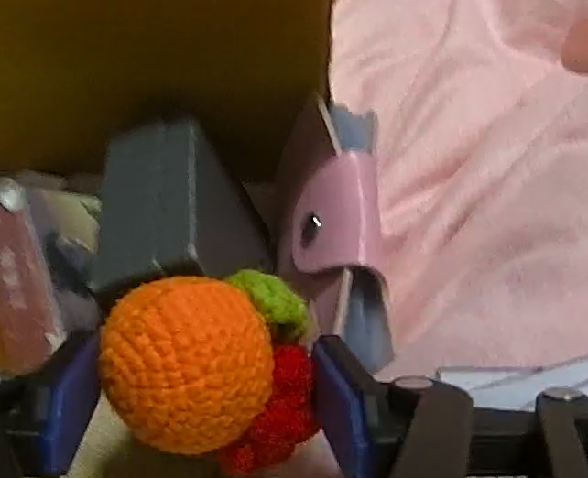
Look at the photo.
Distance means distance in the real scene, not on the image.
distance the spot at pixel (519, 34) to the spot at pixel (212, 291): 245 millimeters
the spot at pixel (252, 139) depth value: 260 millimeters
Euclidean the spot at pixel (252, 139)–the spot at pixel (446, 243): 84 millimeters
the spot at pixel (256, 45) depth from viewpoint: 215 millimeters
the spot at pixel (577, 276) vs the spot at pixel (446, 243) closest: The spot at pixel (577, 276)
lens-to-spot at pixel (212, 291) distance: 139 millimeters
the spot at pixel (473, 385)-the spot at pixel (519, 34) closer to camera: The spot at pixel (473, 385)
